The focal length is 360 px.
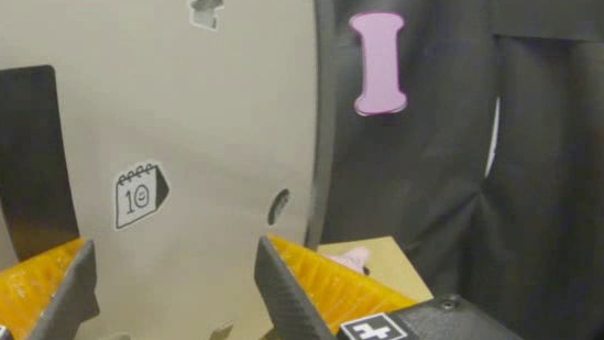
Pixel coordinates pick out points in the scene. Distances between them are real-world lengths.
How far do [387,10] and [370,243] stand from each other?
0.756 metres

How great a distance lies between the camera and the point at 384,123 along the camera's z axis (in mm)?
1021

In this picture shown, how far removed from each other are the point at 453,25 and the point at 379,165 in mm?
541

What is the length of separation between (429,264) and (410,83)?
2.603 ft

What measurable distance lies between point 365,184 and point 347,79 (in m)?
0.363

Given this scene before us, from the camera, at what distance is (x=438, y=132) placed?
1.072m

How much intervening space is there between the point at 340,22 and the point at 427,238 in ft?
2.926

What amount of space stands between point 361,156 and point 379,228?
1.024ft

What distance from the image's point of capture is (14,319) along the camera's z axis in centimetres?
7.4

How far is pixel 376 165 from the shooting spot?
1071 millimetres

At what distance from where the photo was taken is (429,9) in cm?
92.0

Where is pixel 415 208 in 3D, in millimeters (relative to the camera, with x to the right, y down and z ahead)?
(400, 162, 1171)

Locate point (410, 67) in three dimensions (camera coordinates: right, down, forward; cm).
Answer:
(34.1, -31.2, 97.4)

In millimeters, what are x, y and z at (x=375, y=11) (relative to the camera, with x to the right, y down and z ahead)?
(242, -475, 892)

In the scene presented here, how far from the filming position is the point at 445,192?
116.3cm

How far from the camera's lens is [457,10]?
0.937 metres

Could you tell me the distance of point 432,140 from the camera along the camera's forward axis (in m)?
1.078

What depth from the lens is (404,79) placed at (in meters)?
0.983
